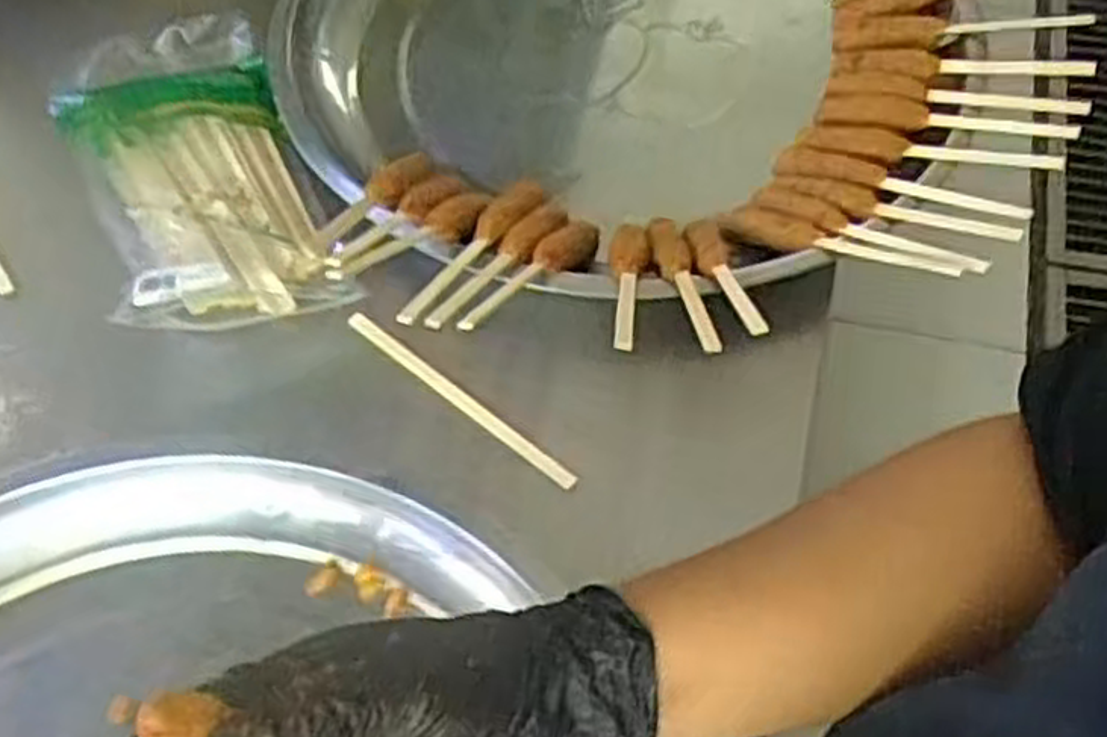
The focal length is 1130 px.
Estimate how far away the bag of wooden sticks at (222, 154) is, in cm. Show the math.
Opposite edges: (166, 24), (261, 322)
True size ≈ 20.1 cm
Size in pixels = sqrt((261 - 166)^2 + (322 - 24)^2) = 313 px
Depth = focal length * true size / size in pixels = 1130 * 20.1 / 313 = 72.6 cm
